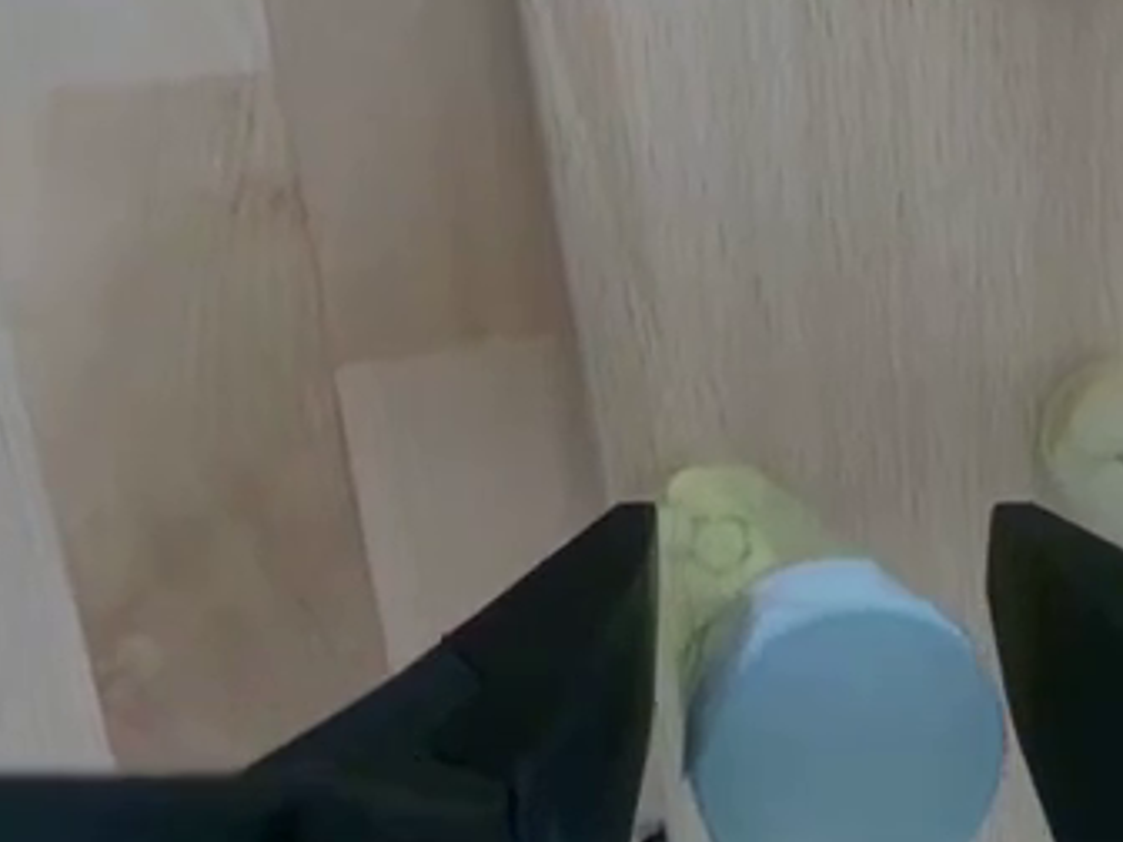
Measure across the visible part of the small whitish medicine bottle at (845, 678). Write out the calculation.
True size ≈ 2.3 cm
Endpoints: (686, 700), (978, 661)
Apparent size = √((978 - 686)² + (700 - 661)²) = 295 px
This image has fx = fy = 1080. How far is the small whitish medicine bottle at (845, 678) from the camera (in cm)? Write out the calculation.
Distance = focal length × true size / apparent size = 1080 × 2.3 / 295 = 8.4 cm
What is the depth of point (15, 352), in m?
0.17
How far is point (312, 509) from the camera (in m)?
0.18
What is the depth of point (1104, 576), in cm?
8.9
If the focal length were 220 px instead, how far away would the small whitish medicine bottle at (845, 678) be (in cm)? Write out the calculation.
Distance = focal length × true size / apparent size = 220 × 2.3 / 295 = 1.7 cm
